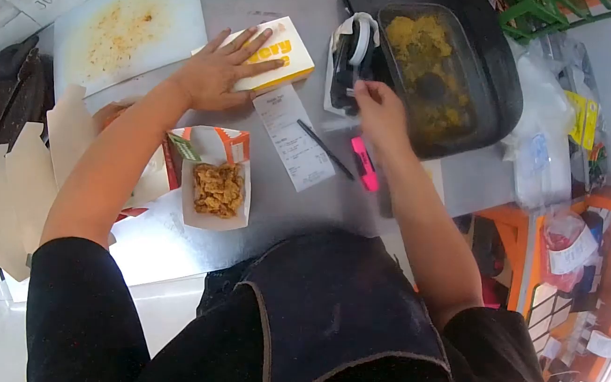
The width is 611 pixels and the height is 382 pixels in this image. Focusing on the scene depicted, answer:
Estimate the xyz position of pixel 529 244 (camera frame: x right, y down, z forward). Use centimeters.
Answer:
(66.6, 12.6, 64.5)

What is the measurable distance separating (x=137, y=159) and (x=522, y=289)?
0.993m

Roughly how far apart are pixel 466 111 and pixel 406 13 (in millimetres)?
239

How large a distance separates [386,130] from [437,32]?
0.338 meters

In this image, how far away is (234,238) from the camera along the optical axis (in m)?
0.506

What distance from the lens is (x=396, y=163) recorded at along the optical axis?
37.2cm

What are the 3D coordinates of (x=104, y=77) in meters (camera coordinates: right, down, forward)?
(-0.374, -0.236, 0.424)

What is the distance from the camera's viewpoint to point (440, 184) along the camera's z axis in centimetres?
51.8

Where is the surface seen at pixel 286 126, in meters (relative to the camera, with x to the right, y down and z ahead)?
(-0.032, -0.117, 0.507)

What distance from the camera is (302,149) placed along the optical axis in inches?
20.25

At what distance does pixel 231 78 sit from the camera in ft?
1.319

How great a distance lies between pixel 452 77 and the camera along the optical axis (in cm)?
52.8

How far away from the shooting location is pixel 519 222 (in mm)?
671

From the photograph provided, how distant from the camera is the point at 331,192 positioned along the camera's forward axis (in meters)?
0.701

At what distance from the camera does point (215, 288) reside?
0.469 meters
